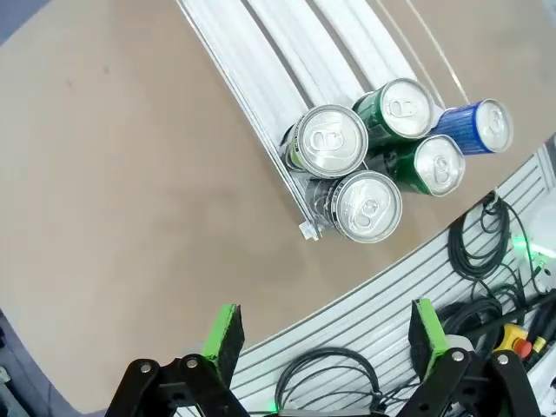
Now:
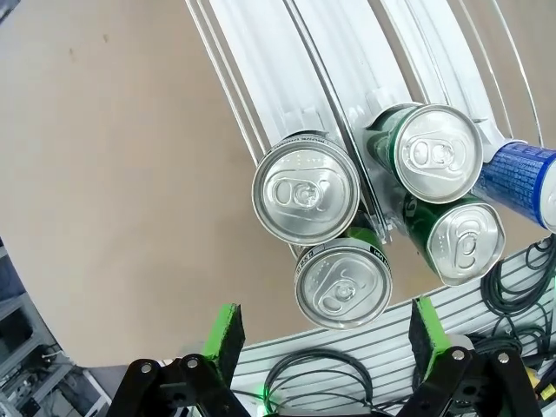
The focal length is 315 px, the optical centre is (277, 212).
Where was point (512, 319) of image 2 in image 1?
[485, 282]
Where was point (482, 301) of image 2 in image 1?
[454, 271]
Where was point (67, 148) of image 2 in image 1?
[69, 175]
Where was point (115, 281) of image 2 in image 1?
[125, 301]
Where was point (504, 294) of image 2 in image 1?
[471, 260]
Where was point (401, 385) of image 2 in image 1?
[403, 368]
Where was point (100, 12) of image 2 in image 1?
[99, 48]
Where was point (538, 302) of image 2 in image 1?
[503, 263]
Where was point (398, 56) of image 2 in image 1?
[354, 68]
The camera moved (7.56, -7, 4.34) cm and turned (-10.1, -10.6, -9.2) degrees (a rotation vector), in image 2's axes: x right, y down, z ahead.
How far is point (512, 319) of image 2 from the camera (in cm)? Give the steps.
Same point in image 1: (485, 282)
Lens distortion: too large to triangulate
Depth by eye ≈ 46.3 cm
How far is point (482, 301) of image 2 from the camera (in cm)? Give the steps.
Same point in image 1: (454, 271)
Lens distortion: too large to triangulate
Depth by eye ≈ 46.5 cm
